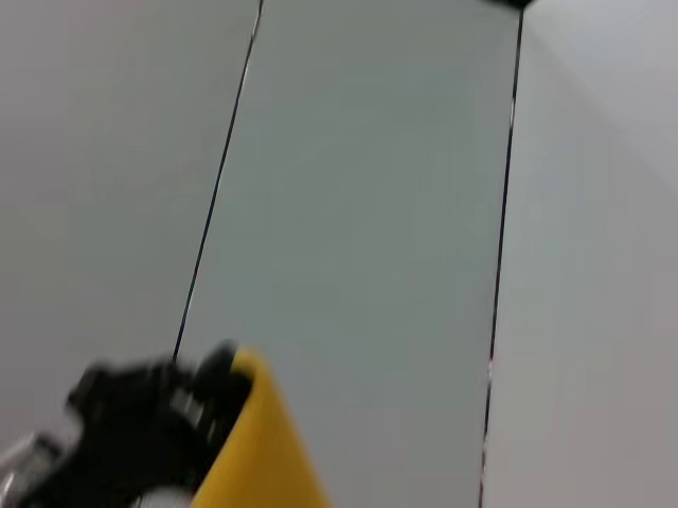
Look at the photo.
Query: Can you tell if the spot at pixel column 147, row 83 is more than 200 cm away from the camera?
Result: No
Query: I want to know how far the spot at pixel column 504, row 275 is from the camera.
Result: Roughly 87.5 cm.
Query: Work out how far the spot at pixel column 567, row 102 is from the camera's viewpoint.
Result: Estimated at 84.6 cm.
Query: how far the spot at pixel column 422, row 21 from the spot at pixel column 170, row 302
Result: That's roughly 55.5 cm.
